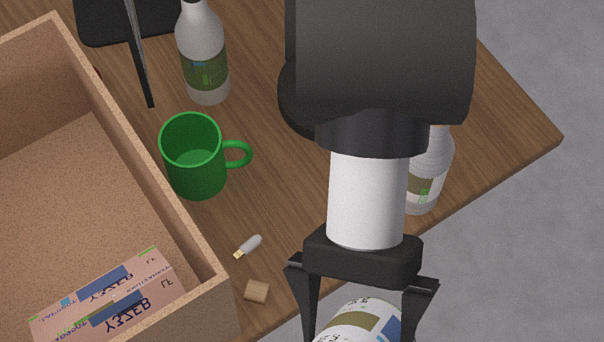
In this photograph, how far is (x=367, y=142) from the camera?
60.8 cm

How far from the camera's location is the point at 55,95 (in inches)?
44.19

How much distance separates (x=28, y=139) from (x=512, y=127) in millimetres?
644

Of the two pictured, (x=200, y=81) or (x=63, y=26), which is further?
(x=200, y=81)

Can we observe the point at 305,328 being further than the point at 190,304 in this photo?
No

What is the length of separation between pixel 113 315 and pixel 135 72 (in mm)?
379

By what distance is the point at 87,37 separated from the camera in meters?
1.239

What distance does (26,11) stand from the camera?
4.163ft

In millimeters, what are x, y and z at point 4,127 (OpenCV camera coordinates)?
(-374, -54, 1114)

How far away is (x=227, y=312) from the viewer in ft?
3.167

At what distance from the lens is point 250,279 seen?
1.086 metres

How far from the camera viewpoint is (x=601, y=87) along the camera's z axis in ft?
6.939

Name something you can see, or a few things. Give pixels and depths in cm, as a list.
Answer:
- plug (248, 246): 110.8 cm
- mug (195, 147): 116.8 cm

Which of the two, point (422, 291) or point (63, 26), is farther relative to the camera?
point (63, 26)

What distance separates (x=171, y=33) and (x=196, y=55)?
0.179 m

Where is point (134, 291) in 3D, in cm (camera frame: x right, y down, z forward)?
(-18.9, 13.6, 99.9)

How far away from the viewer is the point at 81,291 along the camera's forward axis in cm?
105.6

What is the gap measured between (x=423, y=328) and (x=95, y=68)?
97.6 centimetres
